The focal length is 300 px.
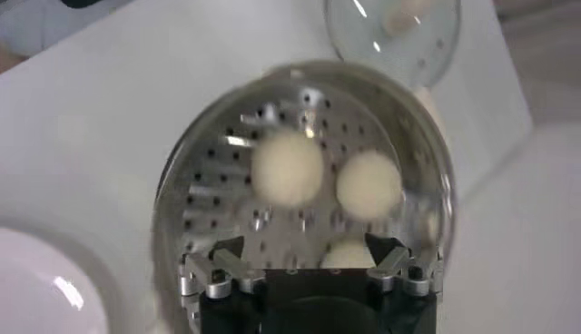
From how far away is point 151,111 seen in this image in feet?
1.30

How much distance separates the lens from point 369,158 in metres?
0.33

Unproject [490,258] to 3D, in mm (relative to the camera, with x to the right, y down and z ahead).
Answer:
(331, 143, 495)

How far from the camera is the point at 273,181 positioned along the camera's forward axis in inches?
10.79

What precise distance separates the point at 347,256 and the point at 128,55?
36.5 cm

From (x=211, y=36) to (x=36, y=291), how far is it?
1.287 feet

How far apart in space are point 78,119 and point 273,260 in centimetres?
29.6

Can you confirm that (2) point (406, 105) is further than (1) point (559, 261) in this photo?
No

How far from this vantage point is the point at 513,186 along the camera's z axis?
588 mm

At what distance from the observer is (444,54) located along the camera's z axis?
0.56 meters

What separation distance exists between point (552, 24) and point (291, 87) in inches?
50.30

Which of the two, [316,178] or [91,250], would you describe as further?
[91,250]

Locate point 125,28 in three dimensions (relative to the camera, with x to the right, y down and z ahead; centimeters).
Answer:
(-21.2, -18.2, 37.6)

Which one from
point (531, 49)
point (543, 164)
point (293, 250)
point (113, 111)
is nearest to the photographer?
point (293, 250)

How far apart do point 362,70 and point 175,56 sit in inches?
10.51

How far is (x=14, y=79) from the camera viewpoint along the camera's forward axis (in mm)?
343

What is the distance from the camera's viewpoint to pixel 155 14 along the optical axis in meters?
0.39

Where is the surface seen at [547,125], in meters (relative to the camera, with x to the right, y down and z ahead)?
(0.582, -0.107, 0.675)

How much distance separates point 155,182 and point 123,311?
18.4 cm

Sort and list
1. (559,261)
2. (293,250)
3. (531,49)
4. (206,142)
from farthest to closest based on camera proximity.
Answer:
(531,49) > (559,261) > (293,250) > (206,142)

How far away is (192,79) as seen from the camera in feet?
1.35

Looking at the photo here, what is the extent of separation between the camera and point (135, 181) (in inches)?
15.65

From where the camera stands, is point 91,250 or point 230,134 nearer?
point 230,134
